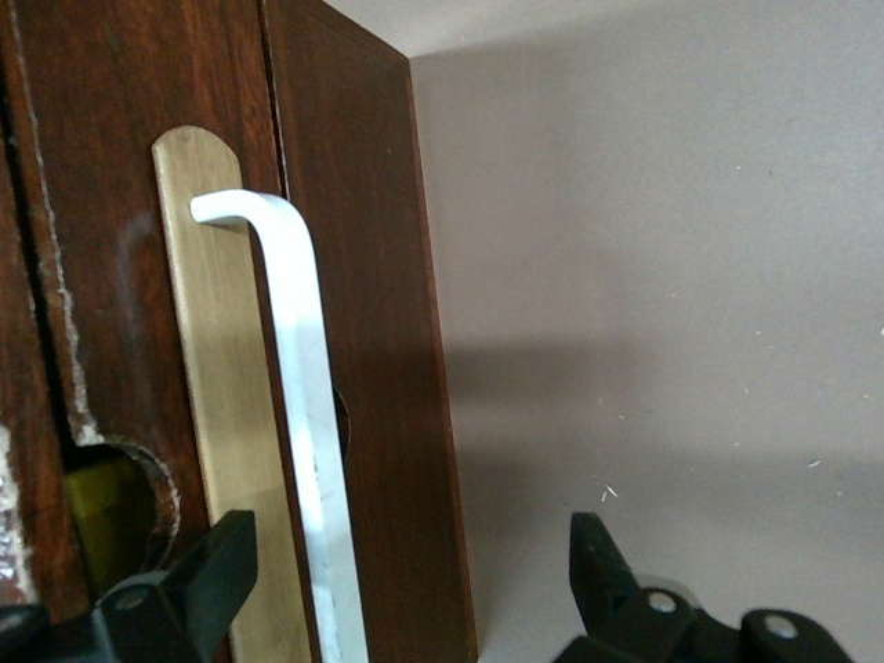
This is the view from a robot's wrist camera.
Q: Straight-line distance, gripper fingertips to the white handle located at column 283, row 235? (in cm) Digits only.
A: 9.8
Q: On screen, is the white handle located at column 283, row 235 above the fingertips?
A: yes
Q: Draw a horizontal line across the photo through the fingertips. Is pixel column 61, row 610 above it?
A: no
